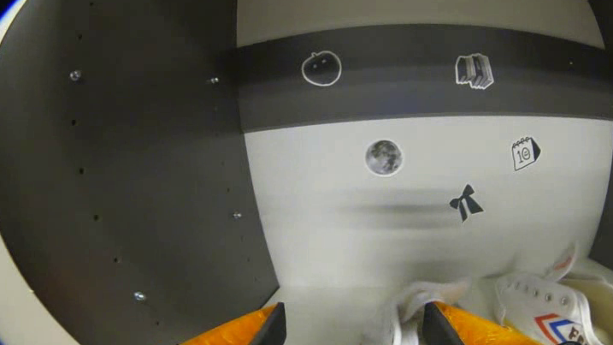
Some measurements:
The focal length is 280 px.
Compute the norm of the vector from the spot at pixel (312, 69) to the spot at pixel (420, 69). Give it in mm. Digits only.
112
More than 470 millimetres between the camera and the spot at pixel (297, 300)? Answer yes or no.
no
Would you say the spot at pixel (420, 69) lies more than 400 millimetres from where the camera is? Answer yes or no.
no
